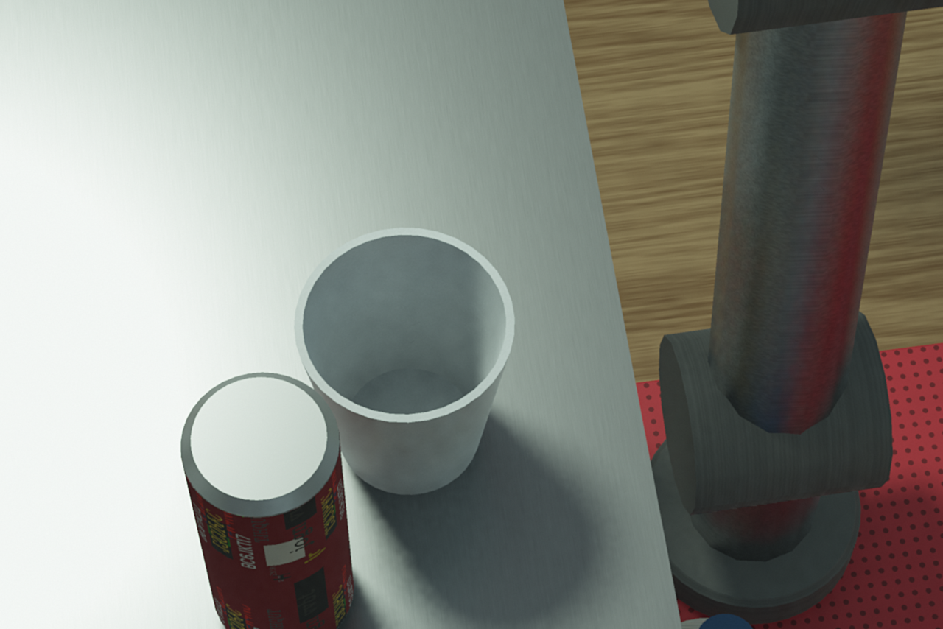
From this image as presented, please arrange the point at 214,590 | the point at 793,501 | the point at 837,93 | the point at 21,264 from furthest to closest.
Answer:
the point at 793,501, the point at 837,93, the point at 21,264, the point at 214,590

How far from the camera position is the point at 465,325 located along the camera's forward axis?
3.219ft

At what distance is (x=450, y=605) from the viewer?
38.49 inches

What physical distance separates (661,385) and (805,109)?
1.092 ft

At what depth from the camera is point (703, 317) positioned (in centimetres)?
246.5

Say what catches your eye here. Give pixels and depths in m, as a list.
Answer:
- cup [406, 353]: 1.012 m

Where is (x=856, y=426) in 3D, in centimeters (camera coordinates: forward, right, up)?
(143.4, 21.2, -6.1)

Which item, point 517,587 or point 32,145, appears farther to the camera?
point 32,145

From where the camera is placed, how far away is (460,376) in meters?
1.008

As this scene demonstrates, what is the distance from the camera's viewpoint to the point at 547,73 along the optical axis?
109.1 centimetres

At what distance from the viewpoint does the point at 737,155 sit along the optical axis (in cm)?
127.7

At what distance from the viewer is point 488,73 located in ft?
3.578

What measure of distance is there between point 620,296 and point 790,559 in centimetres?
91.8

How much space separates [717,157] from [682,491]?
109.6 centimetres

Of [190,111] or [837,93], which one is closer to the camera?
[190,111]

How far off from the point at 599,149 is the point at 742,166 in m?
1.280

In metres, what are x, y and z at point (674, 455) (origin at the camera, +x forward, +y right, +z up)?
(1.503, 0.117, -0.081)

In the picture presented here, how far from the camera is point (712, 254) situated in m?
2.498
